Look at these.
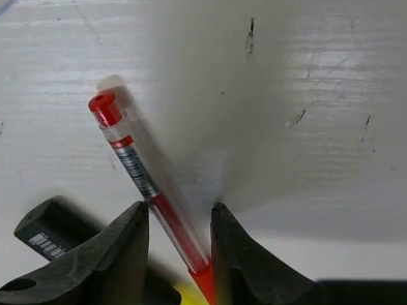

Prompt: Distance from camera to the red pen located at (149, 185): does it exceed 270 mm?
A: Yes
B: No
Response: B

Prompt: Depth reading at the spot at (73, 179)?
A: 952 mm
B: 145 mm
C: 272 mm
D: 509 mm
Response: B

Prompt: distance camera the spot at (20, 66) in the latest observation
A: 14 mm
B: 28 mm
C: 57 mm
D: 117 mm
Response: D

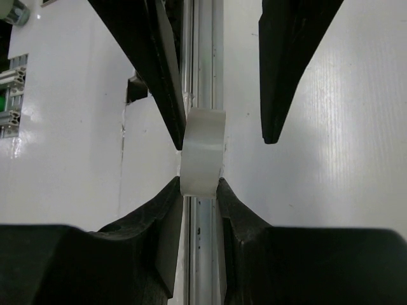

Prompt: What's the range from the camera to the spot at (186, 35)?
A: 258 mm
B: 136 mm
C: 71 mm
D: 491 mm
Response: D

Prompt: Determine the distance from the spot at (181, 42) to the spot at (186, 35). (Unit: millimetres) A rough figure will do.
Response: 19 mm

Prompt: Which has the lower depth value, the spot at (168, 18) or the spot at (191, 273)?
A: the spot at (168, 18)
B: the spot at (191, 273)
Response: B

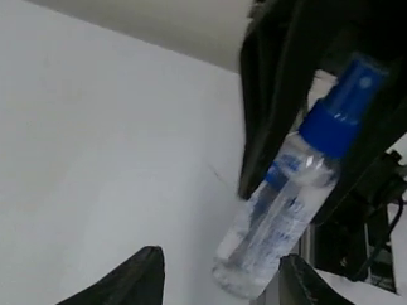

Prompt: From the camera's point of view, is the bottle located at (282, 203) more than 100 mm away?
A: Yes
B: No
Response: A

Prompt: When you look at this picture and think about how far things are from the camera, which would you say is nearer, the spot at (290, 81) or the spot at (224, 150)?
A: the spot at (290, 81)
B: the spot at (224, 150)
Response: A

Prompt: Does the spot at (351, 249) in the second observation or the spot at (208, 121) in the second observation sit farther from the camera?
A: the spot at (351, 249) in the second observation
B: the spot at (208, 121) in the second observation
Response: B

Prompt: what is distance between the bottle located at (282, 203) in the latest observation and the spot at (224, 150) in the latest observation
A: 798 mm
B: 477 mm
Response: B

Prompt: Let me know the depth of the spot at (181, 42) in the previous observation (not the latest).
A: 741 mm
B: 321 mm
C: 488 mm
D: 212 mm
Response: C

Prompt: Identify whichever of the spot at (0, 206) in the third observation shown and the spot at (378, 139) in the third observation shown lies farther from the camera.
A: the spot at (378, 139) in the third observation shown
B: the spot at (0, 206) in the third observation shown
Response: B

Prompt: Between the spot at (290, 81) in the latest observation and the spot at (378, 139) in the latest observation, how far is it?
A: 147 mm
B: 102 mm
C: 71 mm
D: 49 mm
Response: D

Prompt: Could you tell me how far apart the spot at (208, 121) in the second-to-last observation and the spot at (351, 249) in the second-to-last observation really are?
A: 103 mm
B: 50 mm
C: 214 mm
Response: A

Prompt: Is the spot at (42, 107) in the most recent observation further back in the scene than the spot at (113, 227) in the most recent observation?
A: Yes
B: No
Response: A

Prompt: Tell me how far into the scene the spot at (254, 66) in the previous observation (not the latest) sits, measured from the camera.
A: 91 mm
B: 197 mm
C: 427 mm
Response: C

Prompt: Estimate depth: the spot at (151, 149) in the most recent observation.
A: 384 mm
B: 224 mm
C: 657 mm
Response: C

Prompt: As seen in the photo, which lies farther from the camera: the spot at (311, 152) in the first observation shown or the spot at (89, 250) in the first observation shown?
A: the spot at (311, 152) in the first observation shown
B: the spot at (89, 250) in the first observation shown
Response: A

